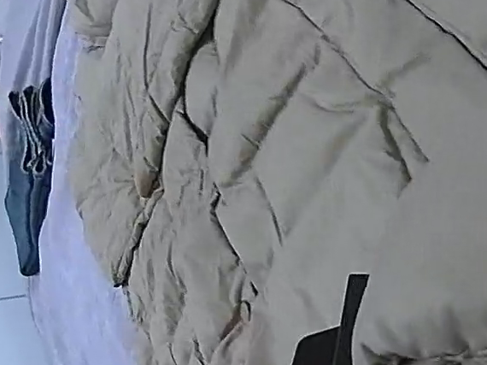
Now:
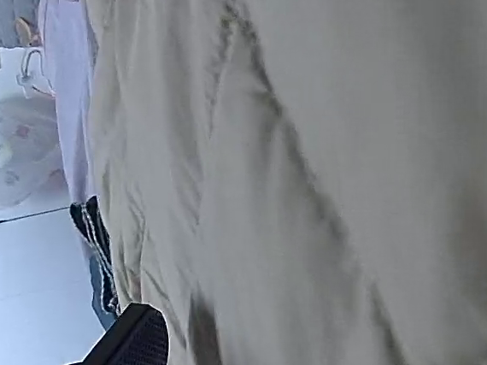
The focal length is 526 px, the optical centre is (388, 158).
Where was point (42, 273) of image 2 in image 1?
out of view
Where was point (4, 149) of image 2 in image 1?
out of view
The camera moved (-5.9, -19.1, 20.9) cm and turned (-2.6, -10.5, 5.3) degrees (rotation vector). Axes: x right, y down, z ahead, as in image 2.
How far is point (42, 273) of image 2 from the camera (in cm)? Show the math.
In image 1: out of view, so can't triangulate
Depth by eye ≈ 180.6 cm
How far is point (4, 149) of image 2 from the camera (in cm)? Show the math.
In image 1: out of view, so can't triangulate
Depth by eye ≈ 168.9 cm
